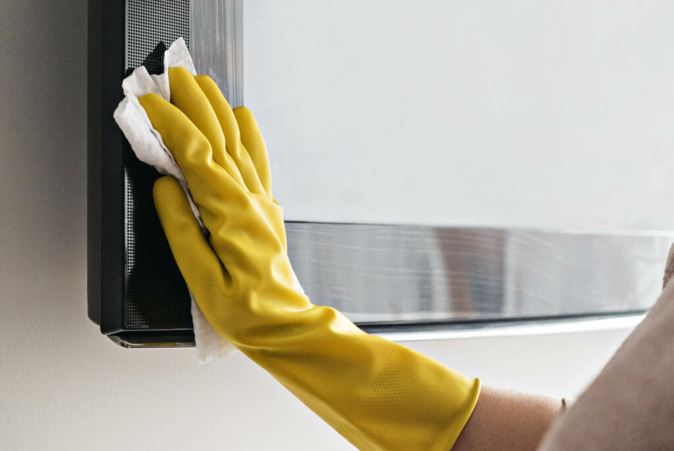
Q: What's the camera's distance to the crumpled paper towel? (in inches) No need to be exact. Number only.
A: 21
